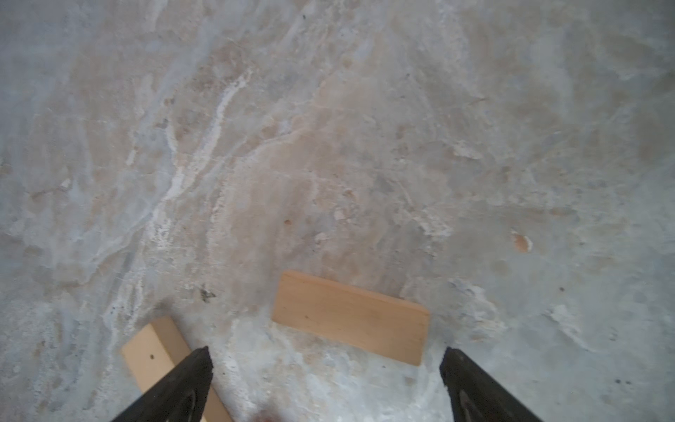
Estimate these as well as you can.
i need the depth for the surface at (328,283)
Measure in centimetres.
Answer:
Approximately 12 cm
Checking: how far is the surface at (582,62) from my camera right now? Measure in centimetres.
Answer:
Approximately 12 cm
What's the range from the camera to the surface at (383,382)? Measure in centimetres.
Answer:
Approximately 12 cm
how far away is the surface at (547,117) from the surface at (320,247)
Measure in centimetres.
Answer:
Approximately 13 cm
Tell me the distance between the camera and the surface at (320,247). Measure in centimetres.
Answer:
Approximately 14 cm
